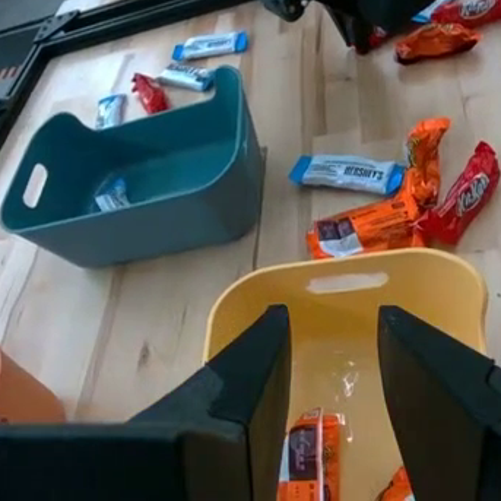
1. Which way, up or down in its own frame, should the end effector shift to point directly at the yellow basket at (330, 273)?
down
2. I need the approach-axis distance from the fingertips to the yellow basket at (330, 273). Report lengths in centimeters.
~14.6 centimeters
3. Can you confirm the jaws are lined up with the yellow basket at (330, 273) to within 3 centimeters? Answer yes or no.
no
